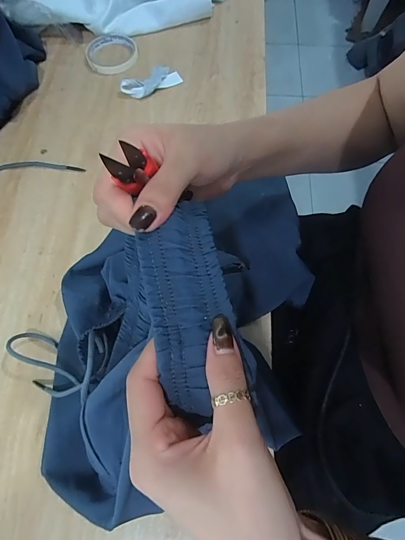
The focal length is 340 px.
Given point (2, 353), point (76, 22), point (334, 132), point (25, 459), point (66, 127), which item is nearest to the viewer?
point (334, 132)

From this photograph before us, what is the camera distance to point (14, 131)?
52.6 centimetres

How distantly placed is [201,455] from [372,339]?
8.33 inches

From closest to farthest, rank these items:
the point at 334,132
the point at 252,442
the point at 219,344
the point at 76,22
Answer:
the point at 252,442
the point at 219,344
the point at 334,132
the point at 76,22

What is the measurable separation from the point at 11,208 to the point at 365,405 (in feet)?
1.63

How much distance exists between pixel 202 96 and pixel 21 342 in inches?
17.83

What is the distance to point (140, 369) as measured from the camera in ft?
0.57

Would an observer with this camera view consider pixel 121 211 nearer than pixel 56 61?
Yes

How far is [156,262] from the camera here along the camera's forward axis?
0.602ft

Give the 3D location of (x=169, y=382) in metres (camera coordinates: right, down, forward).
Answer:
(-0.017, 0.059, 0.176)

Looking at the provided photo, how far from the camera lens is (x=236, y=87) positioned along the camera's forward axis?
559mm

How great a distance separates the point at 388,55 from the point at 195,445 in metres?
1.88

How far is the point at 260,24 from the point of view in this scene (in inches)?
24.34

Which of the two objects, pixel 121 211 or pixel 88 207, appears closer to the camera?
pixel 121 211

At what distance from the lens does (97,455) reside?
29.5 cm

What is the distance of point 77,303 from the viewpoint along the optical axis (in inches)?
15.08

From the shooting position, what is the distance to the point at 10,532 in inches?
12.74

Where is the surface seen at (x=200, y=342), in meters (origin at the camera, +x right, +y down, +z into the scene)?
(-0.001, 0.039, 0.180)

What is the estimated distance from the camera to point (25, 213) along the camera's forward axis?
46.9cm

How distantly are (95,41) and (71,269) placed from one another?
1.473 feet

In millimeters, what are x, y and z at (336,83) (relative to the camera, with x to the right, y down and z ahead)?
(718, -997, 1807)

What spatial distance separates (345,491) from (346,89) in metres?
0.40
